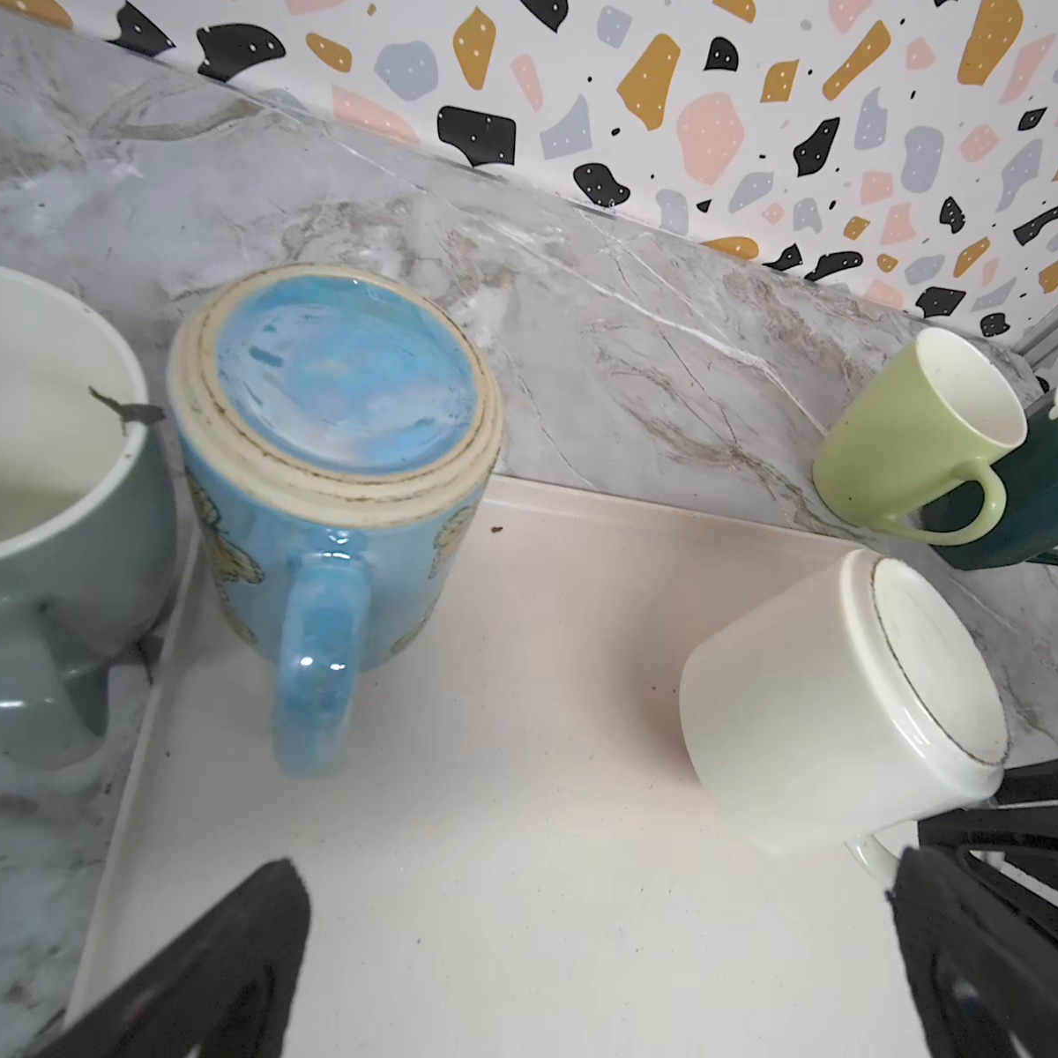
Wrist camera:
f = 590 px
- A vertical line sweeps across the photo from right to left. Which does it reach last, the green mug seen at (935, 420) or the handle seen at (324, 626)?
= the handle
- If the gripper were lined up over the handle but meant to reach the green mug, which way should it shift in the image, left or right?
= right
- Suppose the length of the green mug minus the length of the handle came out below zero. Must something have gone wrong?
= yes
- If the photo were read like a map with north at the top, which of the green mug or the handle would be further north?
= the green mug
